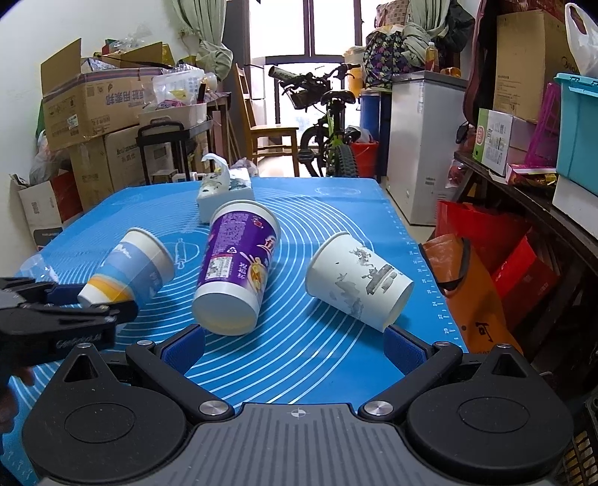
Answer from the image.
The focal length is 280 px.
What's the depth to the white printed cup seen at <355, 282>?
The camera is 217 millimetres from the white printed cup seen at <355, 282>.
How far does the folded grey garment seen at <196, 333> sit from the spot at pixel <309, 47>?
I don't see any folded grey garment in this image.
farther from camera: the spot at pixel <445, 130> than the spot at pixel <387, 269>? Write 1 for yes and 0 for no.
1
Out of the spot at pixel <397, 87> and the spot at pixel <89, 348>, which is closer in?
the spot at pixel <89, 348>
